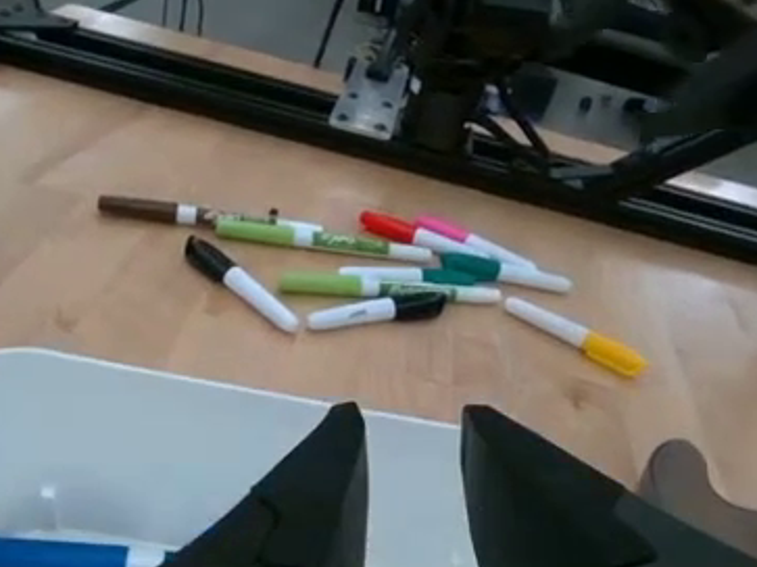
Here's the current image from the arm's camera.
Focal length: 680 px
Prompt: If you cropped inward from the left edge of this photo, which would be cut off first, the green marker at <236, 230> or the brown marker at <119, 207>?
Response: the brown marker

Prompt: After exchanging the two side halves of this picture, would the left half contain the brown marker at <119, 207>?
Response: no

